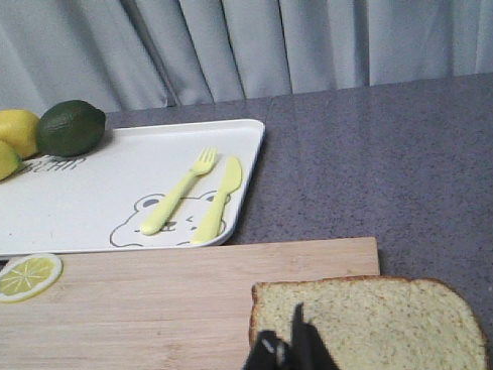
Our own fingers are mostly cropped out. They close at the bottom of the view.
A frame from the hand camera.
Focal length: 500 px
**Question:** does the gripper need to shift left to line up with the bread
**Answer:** no

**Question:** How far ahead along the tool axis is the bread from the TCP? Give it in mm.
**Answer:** 160

